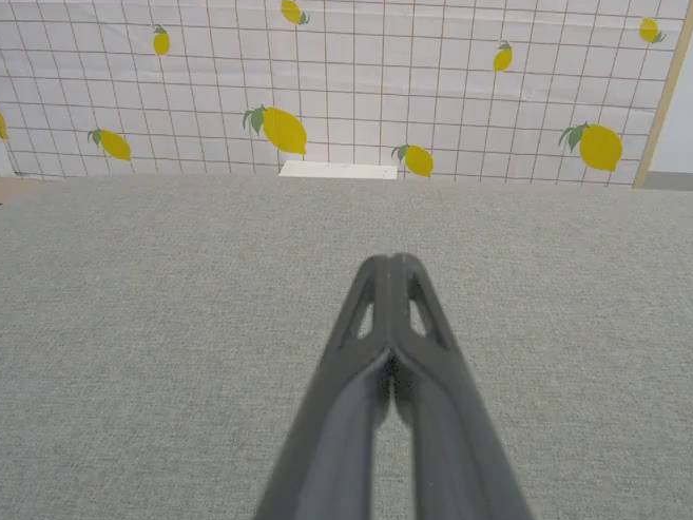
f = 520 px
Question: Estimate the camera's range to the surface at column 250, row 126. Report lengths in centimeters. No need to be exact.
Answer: Roughly 95 centimeters.

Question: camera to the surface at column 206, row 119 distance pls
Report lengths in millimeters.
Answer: That's 954 millimeters.

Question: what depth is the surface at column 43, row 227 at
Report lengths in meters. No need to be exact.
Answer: Roughly 0.41 meters from the viewpoint.

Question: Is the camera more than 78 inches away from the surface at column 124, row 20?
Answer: No

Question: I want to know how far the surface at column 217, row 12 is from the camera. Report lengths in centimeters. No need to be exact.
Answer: Somewhere near 84 centimeters.

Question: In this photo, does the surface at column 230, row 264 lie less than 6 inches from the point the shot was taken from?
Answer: No

